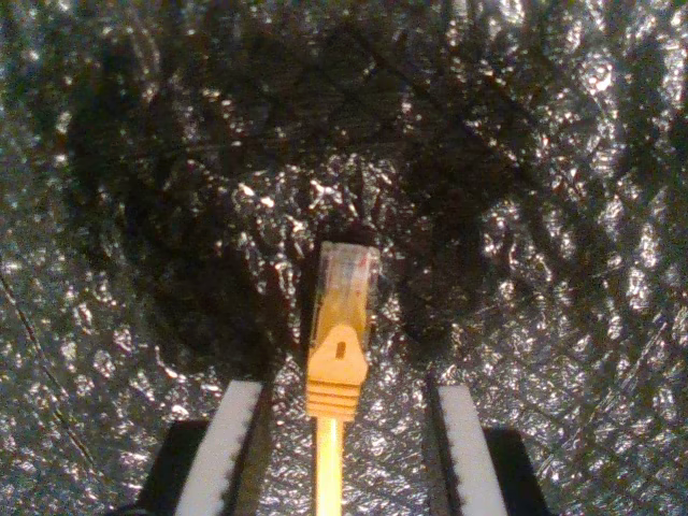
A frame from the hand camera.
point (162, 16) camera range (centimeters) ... 11
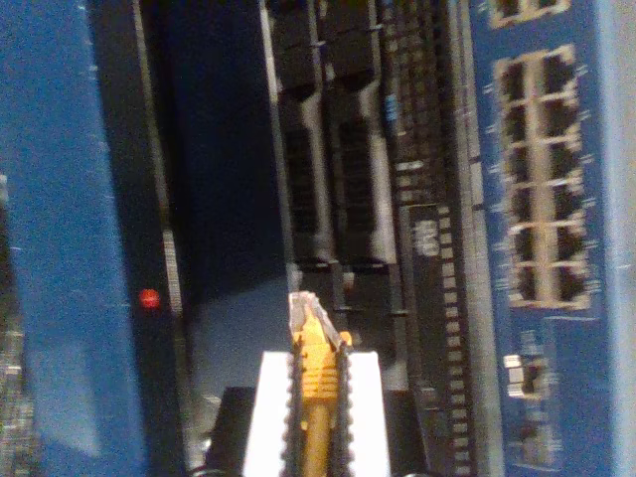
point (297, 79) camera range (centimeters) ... 25
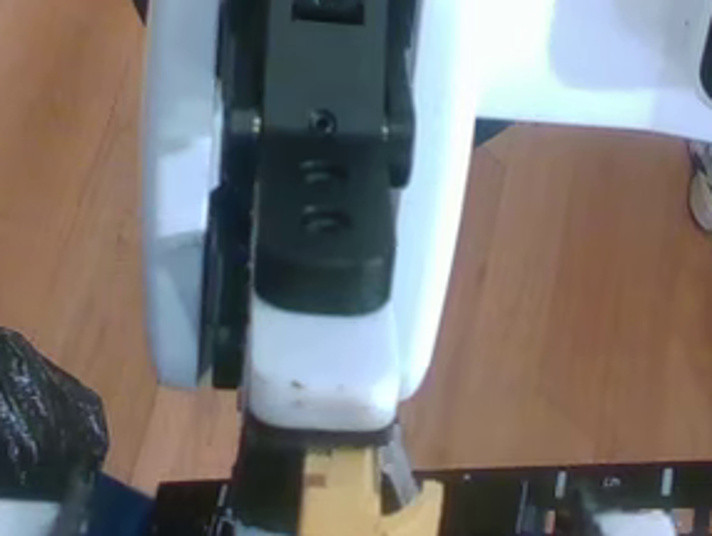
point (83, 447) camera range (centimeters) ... 63
